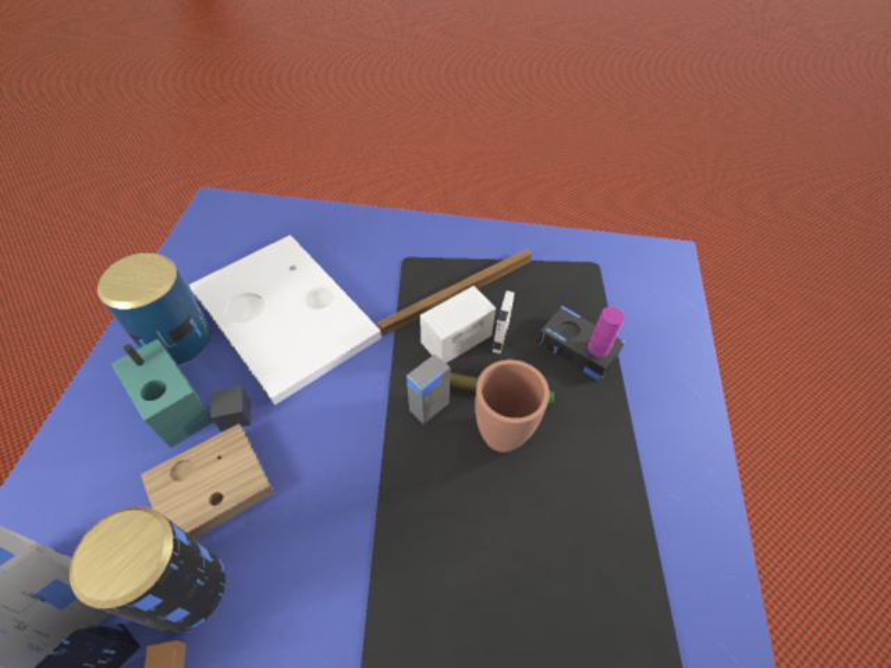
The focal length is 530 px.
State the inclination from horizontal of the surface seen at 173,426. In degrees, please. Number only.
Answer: 90
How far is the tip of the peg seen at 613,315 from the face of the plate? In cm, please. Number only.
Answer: 5.8
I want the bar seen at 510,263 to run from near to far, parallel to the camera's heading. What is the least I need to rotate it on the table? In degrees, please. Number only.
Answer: 55
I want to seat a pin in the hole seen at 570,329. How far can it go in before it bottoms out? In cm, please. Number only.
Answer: 0.3
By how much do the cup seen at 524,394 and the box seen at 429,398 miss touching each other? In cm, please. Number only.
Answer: 3.3
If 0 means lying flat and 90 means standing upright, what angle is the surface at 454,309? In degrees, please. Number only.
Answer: 0
